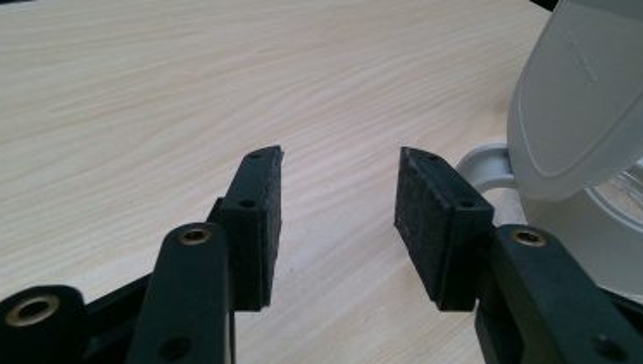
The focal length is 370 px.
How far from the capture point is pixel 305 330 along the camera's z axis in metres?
0.194

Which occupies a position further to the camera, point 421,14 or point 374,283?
point 421,14

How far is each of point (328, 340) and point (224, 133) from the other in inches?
6.38

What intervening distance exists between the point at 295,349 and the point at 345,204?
0.097 metres

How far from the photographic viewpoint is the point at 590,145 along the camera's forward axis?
11.3 centimetres

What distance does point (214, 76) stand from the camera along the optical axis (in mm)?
317

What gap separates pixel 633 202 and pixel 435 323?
0.121 m

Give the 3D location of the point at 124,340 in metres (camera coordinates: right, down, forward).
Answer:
(-0.034, 0.028, 0.064)

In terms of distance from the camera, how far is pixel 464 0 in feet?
1.639

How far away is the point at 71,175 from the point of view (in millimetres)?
231

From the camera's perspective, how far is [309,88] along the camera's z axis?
1.062 ft

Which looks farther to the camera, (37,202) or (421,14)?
(421,14)

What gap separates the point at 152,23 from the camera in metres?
0.356

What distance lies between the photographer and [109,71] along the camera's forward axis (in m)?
0.301

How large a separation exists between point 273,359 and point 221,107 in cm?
19.1

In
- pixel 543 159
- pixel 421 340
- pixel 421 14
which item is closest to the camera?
pixel 543 159

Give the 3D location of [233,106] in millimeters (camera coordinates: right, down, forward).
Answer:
(-70, -61, 295)

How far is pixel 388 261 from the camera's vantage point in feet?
0.745

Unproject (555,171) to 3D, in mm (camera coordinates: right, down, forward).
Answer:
(80, -4, 128)

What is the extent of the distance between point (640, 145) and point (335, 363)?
153mm

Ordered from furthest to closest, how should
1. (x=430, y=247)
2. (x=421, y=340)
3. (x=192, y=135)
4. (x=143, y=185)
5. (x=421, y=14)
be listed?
(x=421, y=14), (x=192, y=135), (x=143, y=185), (x=421, y=340), (x=430, y=247)

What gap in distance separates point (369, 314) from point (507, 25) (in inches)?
17.03

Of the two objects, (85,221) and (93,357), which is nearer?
(93,357)
